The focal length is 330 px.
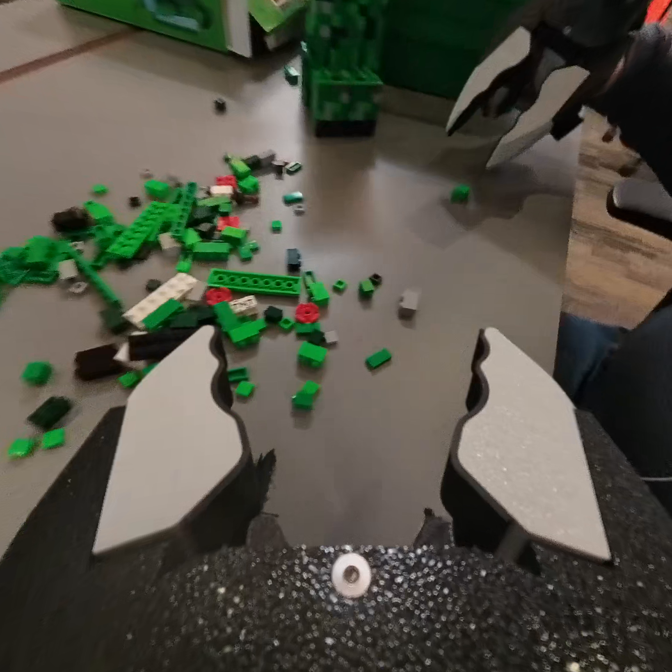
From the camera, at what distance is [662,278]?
4.316ft

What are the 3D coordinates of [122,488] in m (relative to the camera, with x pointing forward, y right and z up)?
(0.066, -0.042, -0.030)

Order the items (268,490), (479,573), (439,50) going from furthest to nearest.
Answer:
(439,50), (268,490), (479,573)

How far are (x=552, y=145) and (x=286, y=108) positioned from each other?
1.049ft

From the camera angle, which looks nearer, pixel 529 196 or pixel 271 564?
pixel 271 564

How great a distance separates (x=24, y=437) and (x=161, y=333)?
0.082 meters

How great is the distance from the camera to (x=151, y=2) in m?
0.435

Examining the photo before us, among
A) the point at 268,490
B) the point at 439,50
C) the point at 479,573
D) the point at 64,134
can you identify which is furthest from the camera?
the point at 439,50

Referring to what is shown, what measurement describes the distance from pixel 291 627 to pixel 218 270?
226 millimetres

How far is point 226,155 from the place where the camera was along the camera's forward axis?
32.1cm

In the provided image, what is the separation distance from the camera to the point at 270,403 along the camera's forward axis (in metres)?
0.194

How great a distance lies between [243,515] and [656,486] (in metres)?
0.266

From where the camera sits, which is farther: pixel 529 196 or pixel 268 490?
pixel 529 196

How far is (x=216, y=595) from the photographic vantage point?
4.7 centimetres

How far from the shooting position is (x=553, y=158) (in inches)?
14.98

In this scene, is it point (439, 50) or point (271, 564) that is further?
point (439, 50)

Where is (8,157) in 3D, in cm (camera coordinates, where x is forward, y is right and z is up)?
(29.7, -27.8, 15.1)

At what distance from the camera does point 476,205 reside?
0.319 meters

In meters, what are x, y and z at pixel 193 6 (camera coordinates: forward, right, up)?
(0.421, -0.171, 0.398)

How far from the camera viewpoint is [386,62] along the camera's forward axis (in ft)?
1.398

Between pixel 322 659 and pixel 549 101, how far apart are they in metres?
0.375

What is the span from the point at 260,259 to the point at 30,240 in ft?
0.515

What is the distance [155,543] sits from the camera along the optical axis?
5.7cm
